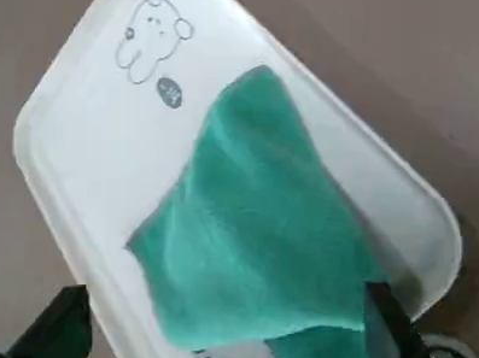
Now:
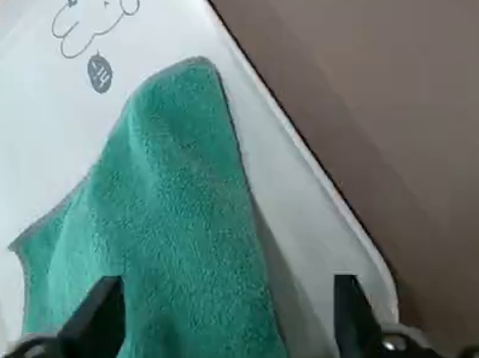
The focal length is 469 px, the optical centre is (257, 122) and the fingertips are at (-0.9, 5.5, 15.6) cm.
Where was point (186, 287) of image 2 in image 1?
[298, 242]
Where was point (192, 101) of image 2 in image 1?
[265, 103]
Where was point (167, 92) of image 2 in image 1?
[243, 98]
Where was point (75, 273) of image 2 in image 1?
[198, 252]
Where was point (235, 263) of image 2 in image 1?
[333, 216]
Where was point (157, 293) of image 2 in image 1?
[274, 251]
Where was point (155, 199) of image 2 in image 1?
[257, 182]
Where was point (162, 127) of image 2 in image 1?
[246, 127]
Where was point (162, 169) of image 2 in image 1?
[257, 158]
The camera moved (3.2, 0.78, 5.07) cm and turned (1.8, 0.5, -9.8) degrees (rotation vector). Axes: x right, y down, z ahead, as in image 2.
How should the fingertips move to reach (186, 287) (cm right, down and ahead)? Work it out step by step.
Match in image 1: (298, 242)
Lens distortion: small
With the camera's turn undone = (298, 242) rotated by (-1.8, -0.5, 9.8) degrees = (272, 263)
Disparity in x = 272 - 186 = 86 px
Pixels from centre = 272 - 257 = 15 px
Depth = (focal length * move right - pixels from centre * move ahead) / disparity = (469 * 3.2 - 15 * 5.07) / 86 = (1500.8 - 76.05) / 86 = 1424.75 / 86 = 16.6 cm
Right of the camera = (x - centre x) * depth / focal length = (186 - 257) * 16.6 / 469 = -2.5 cm
Down from the camera = (y - centre y) * depth / focal length = (287 - 122) * 16.6 / 469 = 5.8 cm
Offset = (right, down, depth) - fingertips = (-2.5, 5.8, 16.6) - (-0.9, 5.5, 15.6) = (-1.6, 0.3, 1.0) cm
Between the fingers? maybe
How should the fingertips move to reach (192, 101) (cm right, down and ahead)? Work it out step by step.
Match in image 1: (265, 103)
Lens distortion: small
With the camera's turn undone = (265, 103) rotated by (-1.8, -0.5, 9.8) degrees = (263, 119)
Disparity in x = 263 - 192 = 71 px
Pixels from centre = 263 - 257 = 6 px
Depth = (focal length * move right - pixels from centre * move ahead) / disparity = (469 * 3.2 - 6 * 5.07) / 71 = (1500.8 - 30.42) / 71 = 1470.38 / 71 = 20.7 cm
Right of the camera = (x - centre x) * depth / focal length = (192 - 257) * 20.7 / 469 = -2.9 cm
Down from the camera = (y - centre y) * depth / focal length = (101 - 122) * 20.7 / 469 = -0.9 cm
Offset = (right, down, depth) - fingertips = (-2.9, -0.9, 20.7) - (-0.9, 5.5, 15.6) = (-2.0, -6.4, 5.1) cm
Between the fingers? no
